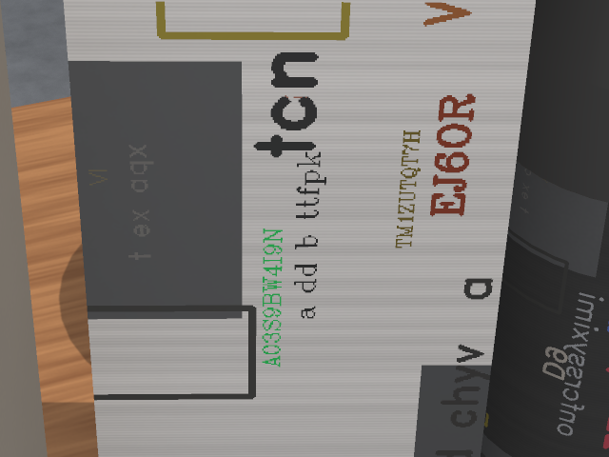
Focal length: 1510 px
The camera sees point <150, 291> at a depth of 259 mm.
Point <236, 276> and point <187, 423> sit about 35 mm from each other.
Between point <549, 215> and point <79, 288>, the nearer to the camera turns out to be point <549, 215>.
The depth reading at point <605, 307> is 288 mm.
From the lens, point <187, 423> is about 277 mm away.
